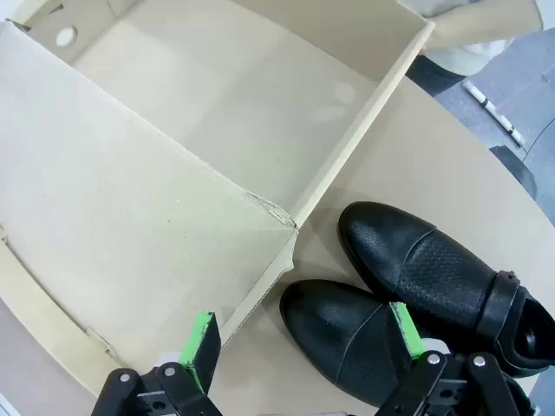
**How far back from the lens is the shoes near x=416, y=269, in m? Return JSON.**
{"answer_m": 0.233}

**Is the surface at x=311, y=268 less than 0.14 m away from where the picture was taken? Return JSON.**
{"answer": false}

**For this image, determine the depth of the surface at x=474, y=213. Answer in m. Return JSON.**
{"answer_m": 0.306}

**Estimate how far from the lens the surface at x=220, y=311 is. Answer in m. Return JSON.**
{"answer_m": 0.181}

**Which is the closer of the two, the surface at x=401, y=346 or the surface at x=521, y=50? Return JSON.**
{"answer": "surface at x=401, y=346"}

